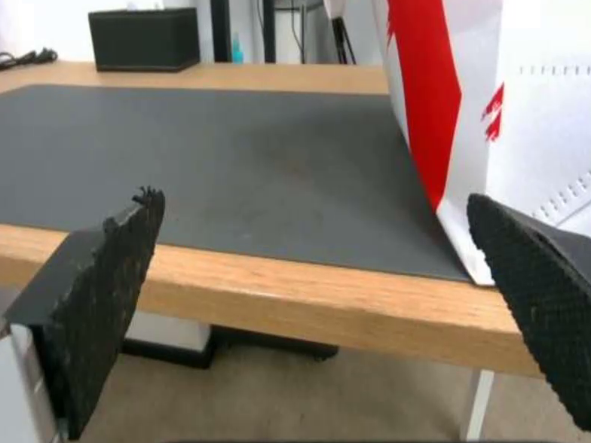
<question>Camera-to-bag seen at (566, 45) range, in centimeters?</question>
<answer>Roughly 20.7 cm.</answer>
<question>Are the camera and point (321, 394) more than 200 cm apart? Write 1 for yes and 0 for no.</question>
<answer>0</answer>
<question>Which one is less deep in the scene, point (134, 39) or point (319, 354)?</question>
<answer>Point (134, 39).</answer>
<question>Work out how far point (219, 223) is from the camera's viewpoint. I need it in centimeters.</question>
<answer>Roughly 31.2 cm.</answer>
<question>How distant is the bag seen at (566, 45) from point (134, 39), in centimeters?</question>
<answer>Roughly 79.4 cm.</answer>
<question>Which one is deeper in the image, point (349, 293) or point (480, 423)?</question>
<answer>Point (480, 423).</answer>
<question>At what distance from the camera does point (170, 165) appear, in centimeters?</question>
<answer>Roughly 40.0 cm.</answer>
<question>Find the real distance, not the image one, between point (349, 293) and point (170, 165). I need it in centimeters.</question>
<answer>Roughly 24.3 cm.</answer>
